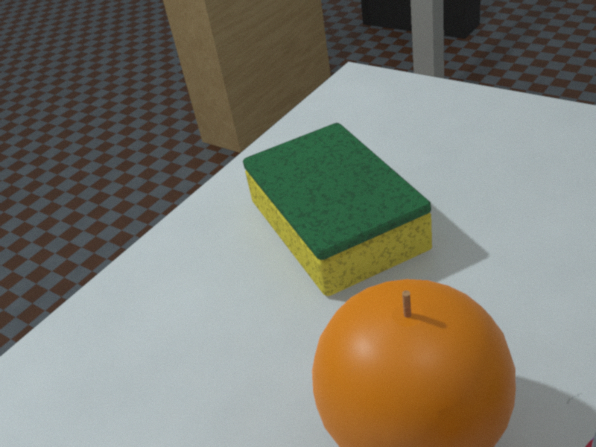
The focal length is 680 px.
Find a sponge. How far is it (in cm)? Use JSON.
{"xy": [338, 207], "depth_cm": 32.9}
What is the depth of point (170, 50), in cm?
278.6
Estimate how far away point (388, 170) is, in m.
0.346
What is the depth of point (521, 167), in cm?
38.1
